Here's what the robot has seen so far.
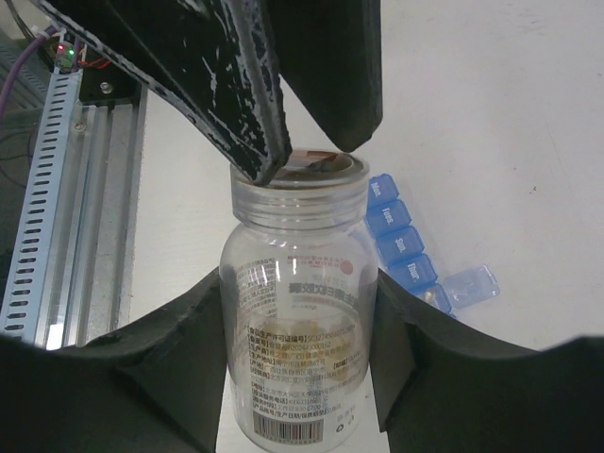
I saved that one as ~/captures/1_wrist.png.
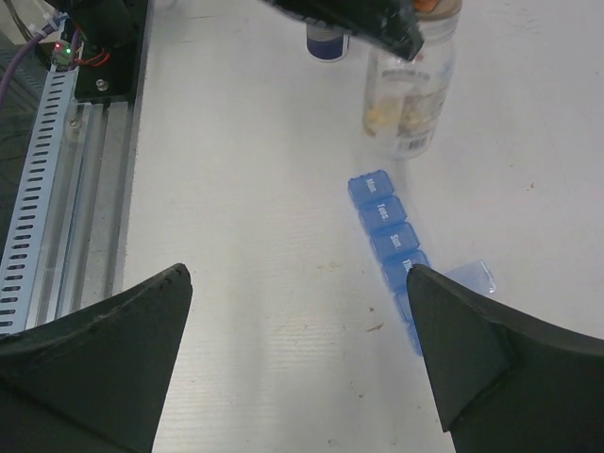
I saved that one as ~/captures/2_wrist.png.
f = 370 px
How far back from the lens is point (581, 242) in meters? It's about 0.34 m away.
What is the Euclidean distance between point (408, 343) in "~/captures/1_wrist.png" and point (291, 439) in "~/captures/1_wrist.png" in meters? That's roughly 0.06 m.
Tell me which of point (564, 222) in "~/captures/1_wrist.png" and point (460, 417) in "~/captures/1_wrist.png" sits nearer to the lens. Point (460, 417) in "~/captures/1_wrist.png" is closer to the camera.
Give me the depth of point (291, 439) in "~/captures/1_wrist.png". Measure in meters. Roughly 0.12 m from the viewpoint.
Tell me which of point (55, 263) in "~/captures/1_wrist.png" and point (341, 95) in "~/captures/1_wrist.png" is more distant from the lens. I'd go with point (55, 263) in "~/captures/1_wrist.png".
